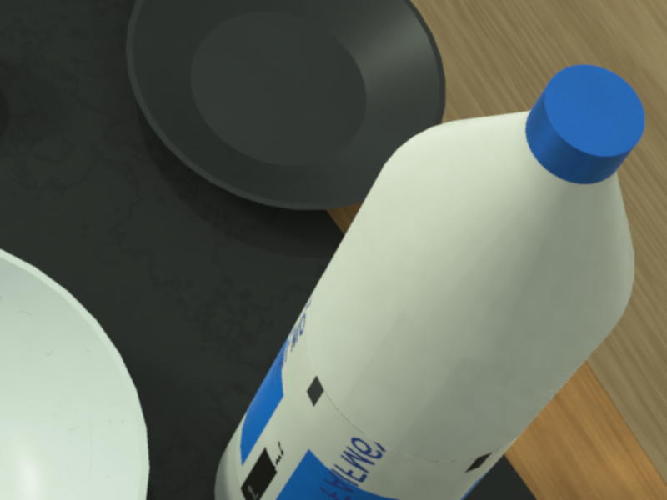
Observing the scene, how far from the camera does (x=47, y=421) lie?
0.788 m

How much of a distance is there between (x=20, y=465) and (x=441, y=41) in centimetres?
106.3

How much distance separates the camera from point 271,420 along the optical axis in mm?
725

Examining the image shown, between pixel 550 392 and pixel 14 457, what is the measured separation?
0.250 meters

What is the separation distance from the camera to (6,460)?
79.0cm

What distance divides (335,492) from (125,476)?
0.306ft

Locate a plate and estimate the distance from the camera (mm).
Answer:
[286, 91], 907 mm

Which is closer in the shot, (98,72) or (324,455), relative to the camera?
(324,455)

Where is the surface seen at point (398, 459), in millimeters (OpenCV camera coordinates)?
(22, 71, 672)

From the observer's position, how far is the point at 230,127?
89.1 cm

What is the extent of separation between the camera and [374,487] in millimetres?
695

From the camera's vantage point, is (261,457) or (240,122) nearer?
(261,457)

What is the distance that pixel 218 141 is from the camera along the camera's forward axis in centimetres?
88.4

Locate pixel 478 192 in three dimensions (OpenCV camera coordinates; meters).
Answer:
(0.042, -0.017, 0.582)

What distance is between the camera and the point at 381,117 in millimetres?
909

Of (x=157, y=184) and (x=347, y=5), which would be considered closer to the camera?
(x=157, y=184)

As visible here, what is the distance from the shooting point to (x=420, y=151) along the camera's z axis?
0.615m

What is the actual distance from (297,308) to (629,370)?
866mm
